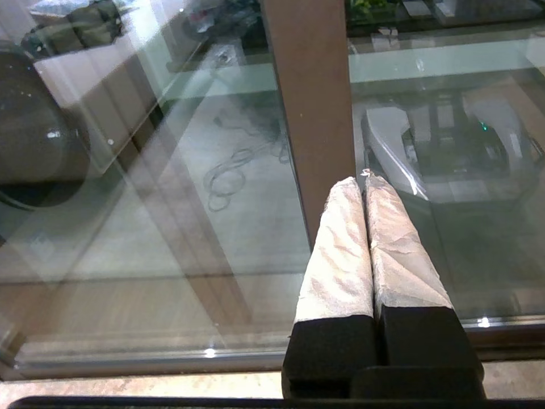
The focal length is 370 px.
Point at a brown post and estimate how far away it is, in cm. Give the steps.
Location: (311, 103)
Edge pixels: (286, 123), (351, 110)
Size in pixels = sqrt((351 - 286)^2 + (123 - 110)^2) = 66 px
True size ≈ 8.5 cm
Depth = focal length * true size / size in pixels = 370 * 8.5 / 66 = 47.7 cm
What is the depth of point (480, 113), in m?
0.518
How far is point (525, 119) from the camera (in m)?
0.520
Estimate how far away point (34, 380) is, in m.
1.131
